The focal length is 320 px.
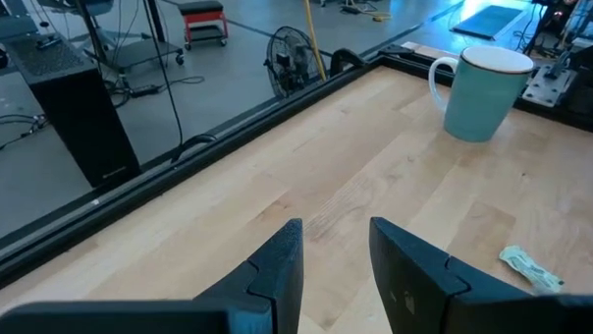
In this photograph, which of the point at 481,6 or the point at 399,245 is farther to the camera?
the point at 481,6

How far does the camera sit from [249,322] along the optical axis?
0.043m

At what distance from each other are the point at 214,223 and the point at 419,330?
0.318 m

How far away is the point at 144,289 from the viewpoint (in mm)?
299

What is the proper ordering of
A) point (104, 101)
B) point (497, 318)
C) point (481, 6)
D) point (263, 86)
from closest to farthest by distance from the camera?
point (497, 318) → point (104, 101) → point (263, 86) → point (481, 6)

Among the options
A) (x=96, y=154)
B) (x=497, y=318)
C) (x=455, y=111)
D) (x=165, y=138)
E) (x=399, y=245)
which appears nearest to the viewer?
(x=497, y=318)

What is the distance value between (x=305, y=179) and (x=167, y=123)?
1.951 metres

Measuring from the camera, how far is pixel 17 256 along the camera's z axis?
0.308 metres

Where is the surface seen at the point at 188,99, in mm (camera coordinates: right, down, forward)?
(-799, -496, 2374)

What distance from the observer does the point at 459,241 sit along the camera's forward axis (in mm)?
342

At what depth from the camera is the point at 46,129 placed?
2.091 m

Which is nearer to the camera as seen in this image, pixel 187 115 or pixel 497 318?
pixel 497 318

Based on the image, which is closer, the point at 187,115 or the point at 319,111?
the point at 319,111

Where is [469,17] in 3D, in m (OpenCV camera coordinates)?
(2.093, -1.807, 3.779)

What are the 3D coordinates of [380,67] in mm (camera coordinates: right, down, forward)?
(185, -219, 698)

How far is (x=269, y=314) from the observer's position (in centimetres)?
5.4

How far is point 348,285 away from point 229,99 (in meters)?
2.229

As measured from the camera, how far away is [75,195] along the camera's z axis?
1.629 metres

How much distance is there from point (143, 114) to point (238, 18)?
2267mm

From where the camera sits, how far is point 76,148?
153.2 centimetres

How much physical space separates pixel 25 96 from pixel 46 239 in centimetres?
279.6

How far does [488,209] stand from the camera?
1.241 ft

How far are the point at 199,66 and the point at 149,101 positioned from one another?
67.0cm
